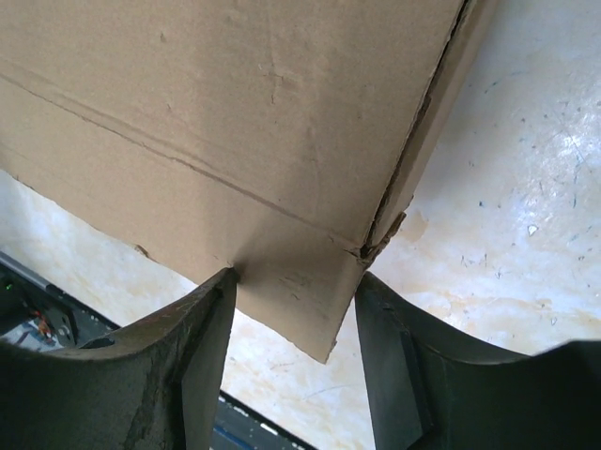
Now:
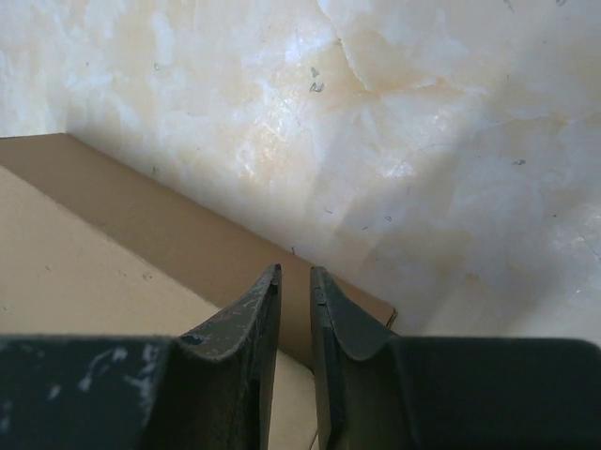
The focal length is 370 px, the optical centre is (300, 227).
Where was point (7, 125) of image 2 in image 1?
out of view
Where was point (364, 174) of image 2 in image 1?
out of view
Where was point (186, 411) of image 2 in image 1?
on the gripper
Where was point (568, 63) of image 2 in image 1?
out of view
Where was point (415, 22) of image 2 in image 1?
out of view
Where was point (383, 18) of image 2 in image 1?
out of view
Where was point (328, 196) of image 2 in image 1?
out of view
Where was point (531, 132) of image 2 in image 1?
out of view
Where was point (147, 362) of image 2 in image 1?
on the gripper
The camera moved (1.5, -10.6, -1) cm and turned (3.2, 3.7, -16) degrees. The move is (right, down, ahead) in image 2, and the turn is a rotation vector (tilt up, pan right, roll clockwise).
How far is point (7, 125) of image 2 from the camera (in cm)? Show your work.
In image 1: out of view, so can't triangulate
Depth by eye: about 30.0 cm
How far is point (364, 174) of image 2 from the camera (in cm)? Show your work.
In image 1: out of view, so can't triangulate
Depth by eye: about 16.2 cm
